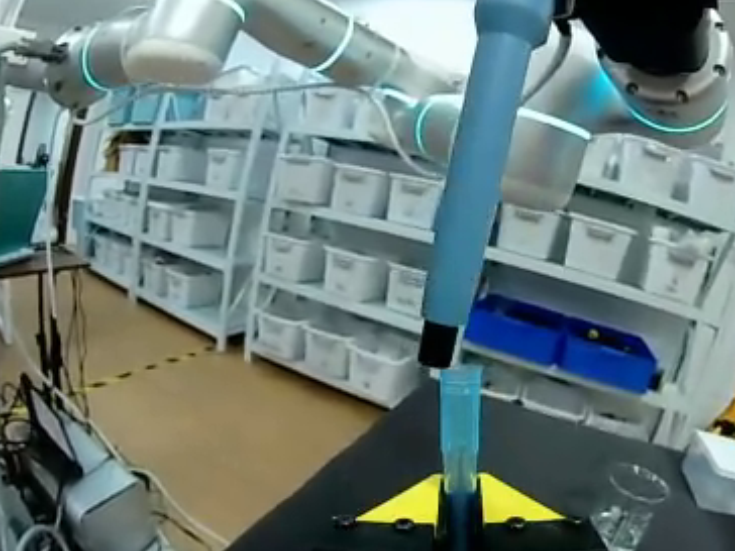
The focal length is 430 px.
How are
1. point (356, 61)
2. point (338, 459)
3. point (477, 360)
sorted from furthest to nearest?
1. point (477, 360)
2. point (356, 61)
3. point (338, 459)

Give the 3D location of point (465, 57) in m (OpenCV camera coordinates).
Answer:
(0.519, -1.335, 2.299)

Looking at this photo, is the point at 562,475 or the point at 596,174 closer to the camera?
the point at 562,475

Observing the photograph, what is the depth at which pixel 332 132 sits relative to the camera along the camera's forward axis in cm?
217.6

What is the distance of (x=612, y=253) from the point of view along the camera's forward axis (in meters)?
1.55

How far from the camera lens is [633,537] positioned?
0.27m

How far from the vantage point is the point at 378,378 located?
202.4cm

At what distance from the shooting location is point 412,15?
96.02 inches

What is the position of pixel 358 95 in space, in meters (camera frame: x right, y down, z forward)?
(-0.084, -0.941, 2.111)

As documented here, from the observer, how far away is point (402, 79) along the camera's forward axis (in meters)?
0.62

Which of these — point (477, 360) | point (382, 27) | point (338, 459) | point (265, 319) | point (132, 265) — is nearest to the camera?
point (338, 459)

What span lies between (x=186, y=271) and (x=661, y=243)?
2.87 m

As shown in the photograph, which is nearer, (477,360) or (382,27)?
(477,360)

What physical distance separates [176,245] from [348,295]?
144.6 cm

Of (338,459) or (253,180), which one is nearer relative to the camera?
(338,459)

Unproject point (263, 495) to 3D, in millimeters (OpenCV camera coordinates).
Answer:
(-406, 756, 1347)

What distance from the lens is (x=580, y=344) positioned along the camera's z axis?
1.53 metres

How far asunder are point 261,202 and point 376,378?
131.1 cm

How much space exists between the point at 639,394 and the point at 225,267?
230.0cm

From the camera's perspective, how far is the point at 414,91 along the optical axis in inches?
24.75

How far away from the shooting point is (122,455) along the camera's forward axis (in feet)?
4.45

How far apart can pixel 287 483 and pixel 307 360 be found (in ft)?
2.81

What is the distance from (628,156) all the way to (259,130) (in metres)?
1.93
